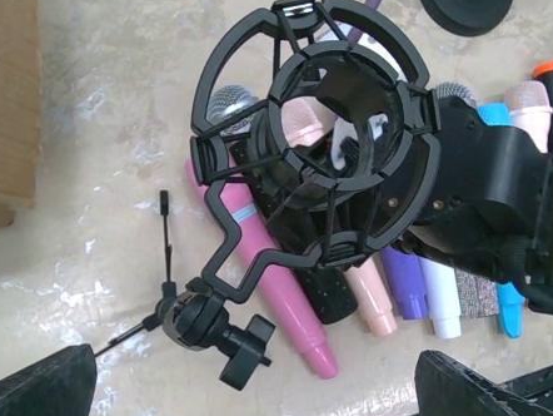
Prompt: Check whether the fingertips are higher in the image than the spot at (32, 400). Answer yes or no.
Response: Yes.

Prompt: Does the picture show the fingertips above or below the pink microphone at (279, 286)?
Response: Below.

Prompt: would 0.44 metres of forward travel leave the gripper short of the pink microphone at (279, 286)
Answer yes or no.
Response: No.

